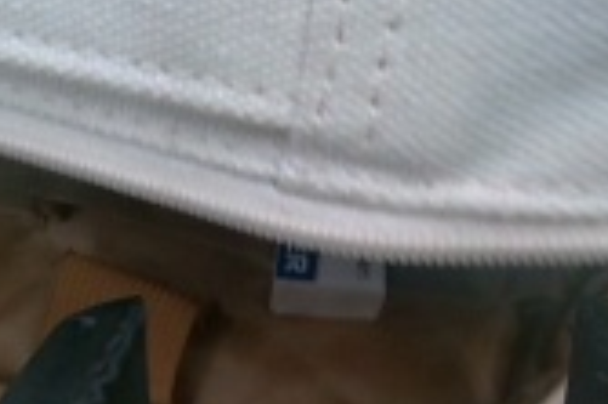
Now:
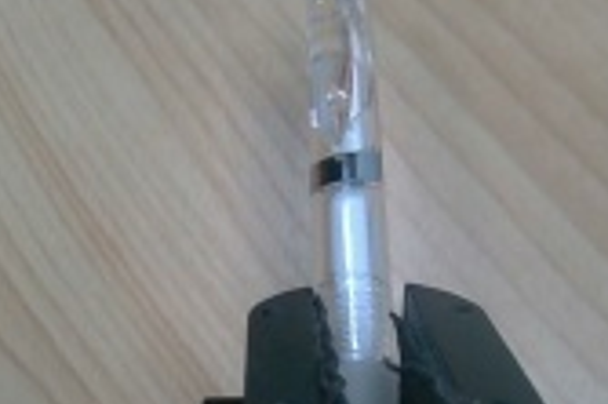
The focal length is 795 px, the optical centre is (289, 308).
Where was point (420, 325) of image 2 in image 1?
on the gripper
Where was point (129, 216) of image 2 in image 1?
out of view
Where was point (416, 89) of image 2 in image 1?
out of view
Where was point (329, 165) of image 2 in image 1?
out of view
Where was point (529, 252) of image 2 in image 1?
out of view
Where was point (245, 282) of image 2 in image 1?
out of view
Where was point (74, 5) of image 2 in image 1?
out of view
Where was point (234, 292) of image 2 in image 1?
out of view
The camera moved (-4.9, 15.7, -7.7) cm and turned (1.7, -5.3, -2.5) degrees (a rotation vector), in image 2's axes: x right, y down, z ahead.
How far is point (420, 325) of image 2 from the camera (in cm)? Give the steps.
Match in image 1: it moves with the camera, so can't triangulate
Depth by eye: about 9.3 cm
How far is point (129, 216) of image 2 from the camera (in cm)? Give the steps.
Match in image 1: out of view, so can't triangulate
Depth by eye: about 16.3 cm
